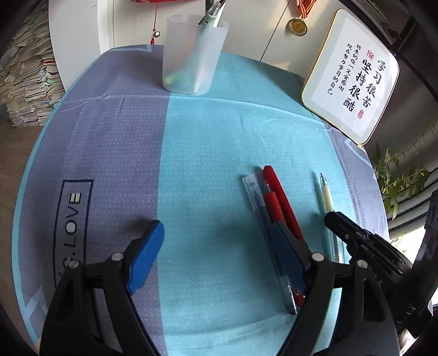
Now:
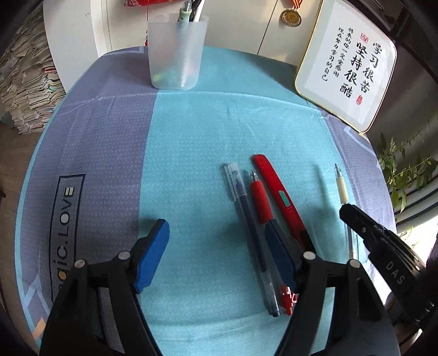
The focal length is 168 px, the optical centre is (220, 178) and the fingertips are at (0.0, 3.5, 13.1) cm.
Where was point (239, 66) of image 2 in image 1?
[249, 74]
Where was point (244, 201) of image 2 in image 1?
[263, 212]
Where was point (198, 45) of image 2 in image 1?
[215, 50]
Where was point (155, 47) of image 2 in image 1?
[171, 48]
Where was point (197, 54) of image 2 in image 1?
[213, 59]
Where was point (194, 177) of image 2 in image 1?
[212, 188]
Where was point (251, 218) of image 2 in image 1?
[269, 229]
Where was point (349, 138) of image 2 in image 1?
[350, 151]
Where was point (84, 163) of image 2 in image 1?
[92, 168]
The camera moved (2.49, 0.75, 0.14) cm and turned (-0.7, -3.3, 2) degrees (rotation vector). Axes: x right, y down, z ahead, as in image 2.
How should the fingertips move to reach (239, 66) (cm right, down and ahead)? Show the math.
Same point in image 1: (249, 74)
Lens distortion: noticeable, but triangulation still works here
Corrected for the turn = (249, 74) rotated by (0.7, 3.3, -2) degrees = (256, 69)
Shift in x = 256 - 239 = 17 px
Pixels from centre = 256 - 220 = 36 px
Depth = (focal length * move right - pixels from centre * move ahead) / shift = (168 * 2.49 - 36 * 0.14) / 17 = (418.32 - 5.04) / 17 = 413.28 / 17 = 24.3 cm
Right of the camera: about 3.4 cm
Down from the camera: about -19.5 cm
Offset = (right, down, depth) - fingertips = (3.4, -19.5, 24.3) - (0.0, 3.5, 13.1) = (3.4, -23.0, 11.2) cm
Between the fingers? no
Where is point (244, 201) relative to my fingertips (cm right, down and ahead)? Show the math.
Same point in image 1: (263, 212)
Lens distortion: small
Corrected for the turn = (263, 212) rotated by (0.7, 3.3, -2) degrees = (275, 209)
Shift in x = 275 - 244 = 31 px
Pixels from centre = 275 - 220 = 55 px
Depth = (focal length * move right - pixels from centre * move ahead) / shift = (168 * 2.49 - 55 * 0.14) / 31 = (418.32 - 7.7) / 31 = 410.62 / 31 = 13.2 cm
Right of the camera = (x - centre x) * depth / focal length = (244 - 220) * 13.2 / 168 = 1.9 cm
Down from the camera = (y - centre y) * depth / focal length = (201 - 178) * 13.2 / 168 = 1.8 cm
Offset = (right, down, depth) - fingertips = (1.9, 1.8, 13.2) - (0.0, 3.5, 13.1) = (1.9, -1.7, 0.1) cm
Between the fingers? maybe
